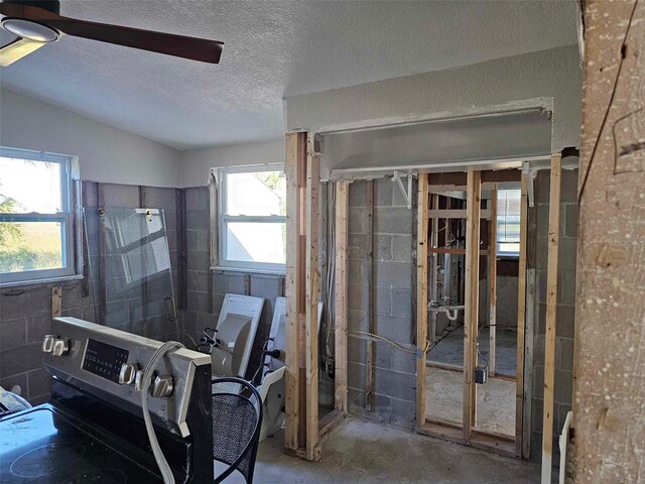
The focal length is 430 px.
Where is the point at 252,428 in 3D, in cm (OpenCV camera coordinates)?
(-28, 74, 174)

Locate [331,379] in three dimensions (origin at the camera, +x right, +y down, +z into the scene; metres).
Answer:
(0.08, 1.22, 3.87)

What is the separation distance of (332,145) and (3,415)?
2703 millimetres

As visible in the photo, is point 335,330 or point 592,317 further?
point 335,330

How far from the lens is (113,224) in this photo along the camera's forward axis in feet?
13.5

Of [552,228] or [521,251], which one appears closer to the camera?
[552,228]

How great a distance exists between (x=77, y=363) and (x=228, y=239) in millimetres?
3354

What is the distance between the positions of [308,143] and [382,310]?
1.58 meters

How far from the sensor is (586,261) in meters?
0.46

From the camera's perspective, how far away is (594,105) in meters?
0.44

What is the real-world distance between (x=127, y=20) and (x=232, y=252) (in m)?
2.75

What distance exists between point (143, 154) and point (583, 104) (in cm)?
453

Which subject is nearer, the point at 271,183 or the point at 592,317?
the point at 592,317

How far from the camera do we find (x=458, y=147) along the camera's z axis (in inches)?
115

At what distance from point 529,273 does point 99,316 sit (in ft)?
12.0

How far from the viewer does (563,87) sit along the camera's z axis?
6.77 ft

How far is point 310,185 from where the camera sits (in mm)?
2846

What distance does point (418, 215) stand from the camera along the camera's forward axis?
11.3 feet

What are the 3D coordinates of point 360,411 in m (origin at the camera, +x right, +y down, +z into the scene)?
(0.32, 1.46, 3.72)

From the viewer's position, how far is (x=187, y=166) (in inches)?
186

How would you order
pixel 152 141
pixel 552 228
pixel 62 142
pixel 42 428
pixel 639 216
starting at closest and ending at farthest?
pixel 639 216 < pixel 42 428 < pixel 552 228 < pixel 62 142 < pixel 152 141

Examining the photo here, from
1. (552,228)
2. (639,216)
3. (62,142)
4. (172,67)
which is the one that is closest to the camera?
(639,216)

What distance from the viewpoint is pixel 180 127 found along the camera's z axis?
155 inches
